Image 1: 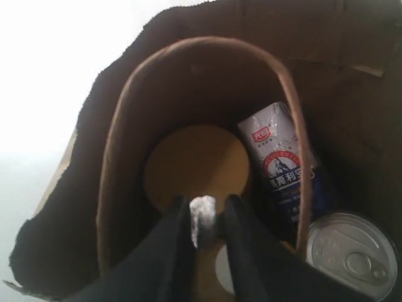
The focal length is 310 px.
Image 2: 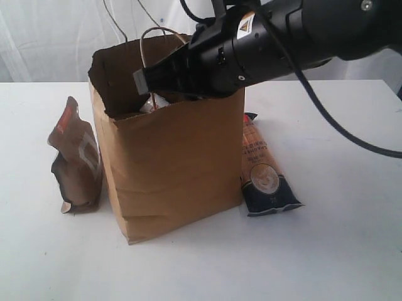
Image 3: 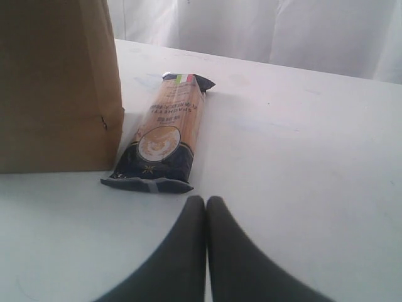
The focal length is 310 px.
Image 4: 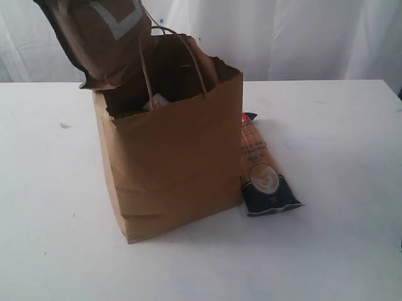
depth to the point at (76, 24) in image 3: 27.2 cm
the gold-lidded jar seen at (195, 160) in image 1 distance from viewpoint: 26.4 cm
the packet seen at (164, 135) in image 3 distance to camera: 39.1 cm
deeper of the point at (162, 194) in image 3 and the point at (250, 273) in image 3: the point at (162, 194) in image 3
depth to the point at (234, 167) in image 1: 25.4 cm
